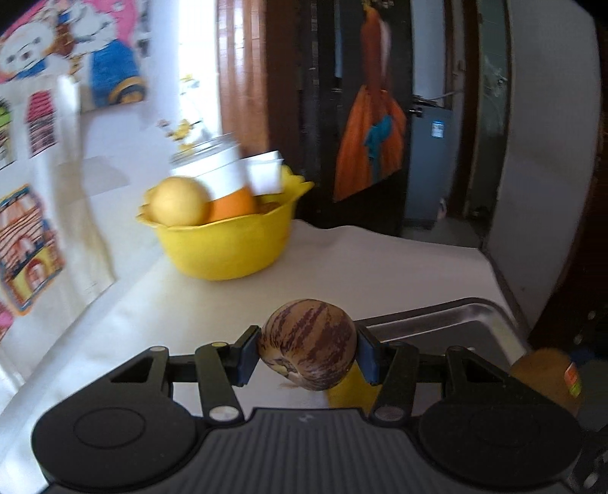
**How much farther away does point [473, 233] sit than point [136, 188]?**
59.2 inches.

**So how far is point [155, 383] from point [136, 188]?**
13.1 inches.

**Point [403, 149] from point [481, 65], distance?**
51.4 inches.

